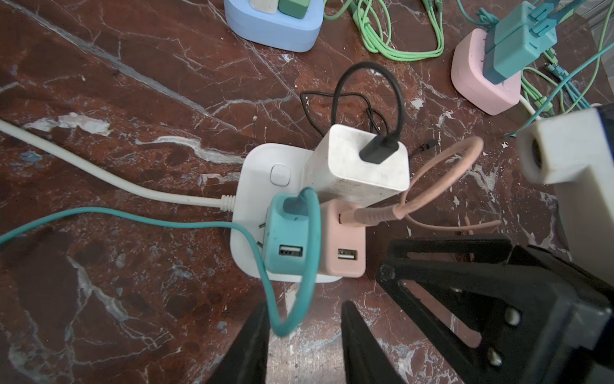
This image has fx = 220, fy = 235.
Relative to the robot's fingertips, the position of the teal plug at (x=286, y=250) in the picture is higher.
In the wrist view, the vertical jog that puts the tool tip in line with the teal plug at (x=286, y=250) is 12 millimetres up.
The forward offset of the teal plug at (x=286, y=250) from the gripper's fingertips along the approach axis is 26 millimetres.
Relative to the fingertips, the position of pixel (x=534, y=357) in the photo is lower.
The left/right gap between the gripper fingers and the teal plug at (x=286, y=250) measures 9 millimetres left.
